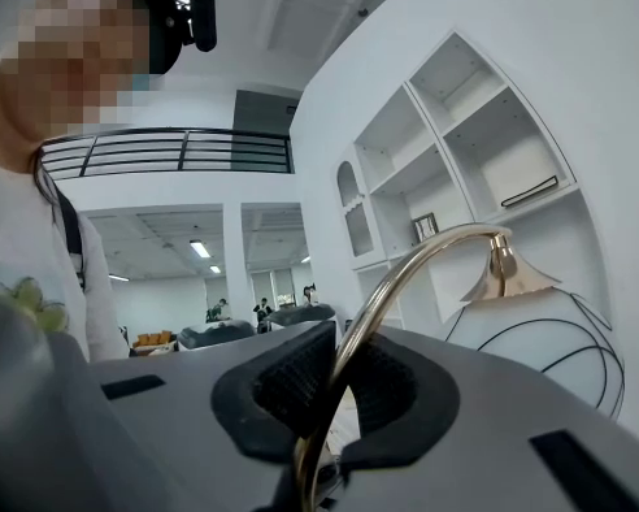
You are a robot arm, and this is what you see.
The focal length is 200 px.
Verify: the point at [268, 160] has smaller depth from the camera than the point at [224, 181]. nope
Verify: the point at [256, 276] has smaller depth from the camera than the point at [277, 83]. nope
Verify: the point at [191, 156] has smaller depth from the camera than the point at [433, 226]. nope
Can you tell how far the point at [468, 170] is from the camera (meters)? 0.50
